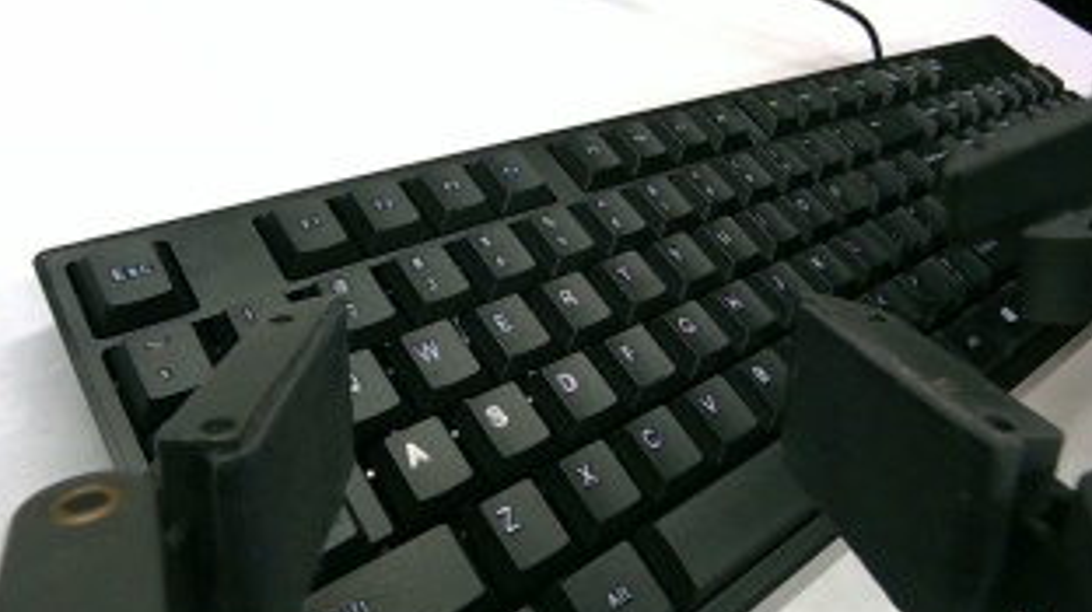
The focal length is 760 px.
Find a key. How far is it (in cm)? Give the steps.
Pixel: (743, 512)
Edge pixels: (701, 490), (751, 561)
Apparent size = sqrt((751 - 701)^2 + (561 - 490)^2) = 87 px
Actual size: about 1.7 cm
Distance = focal length * actual size / apparent size = 760 * 1.7 / 87 = 14.9 cm
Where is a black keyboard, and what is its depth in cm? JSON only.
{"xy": [568, 267], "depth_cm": 18.6}
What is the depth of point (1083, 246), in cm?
15.2
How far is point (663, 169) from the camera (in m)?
0.226
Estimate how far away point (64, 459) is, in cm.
14.3
